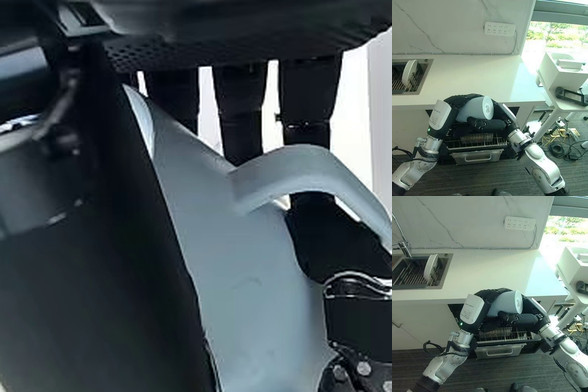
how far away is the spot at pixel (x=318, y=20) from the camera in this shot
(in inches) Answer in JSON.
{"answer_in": 2.6}
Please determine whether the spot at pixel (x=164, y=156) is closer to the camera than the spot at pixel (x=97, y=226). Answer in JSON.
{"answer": false}
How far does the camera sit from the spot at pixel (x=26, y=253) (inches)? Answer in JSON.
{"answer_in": 2.7}
